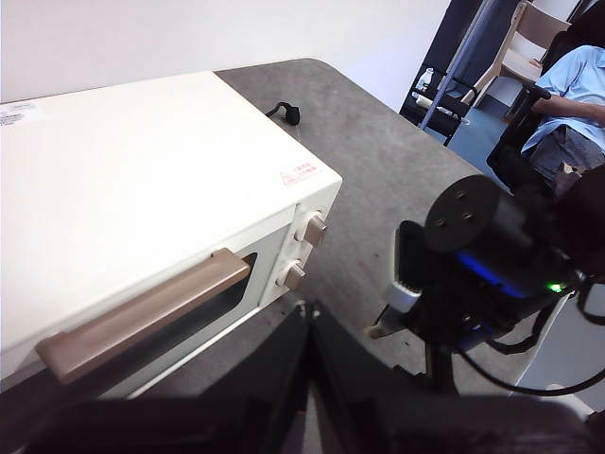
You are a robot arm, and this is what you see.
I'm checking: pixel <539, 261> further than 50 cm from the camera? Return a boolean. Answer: False
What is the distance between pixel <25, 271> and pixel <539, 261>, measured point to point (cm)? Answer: They're about 31.7 cm apart.
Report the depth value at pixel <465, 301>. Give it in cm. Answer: Roughly 32.1 cm from the viewpoint.
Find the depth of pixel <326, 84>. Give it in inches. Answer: That's 41.0 in.
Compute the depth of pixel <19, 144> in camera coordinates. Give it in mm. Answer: 324 mm, roughly.
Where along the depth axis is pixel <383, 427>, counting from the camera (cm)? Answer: Pixel <383, 427> sits about 5.2 cm away.
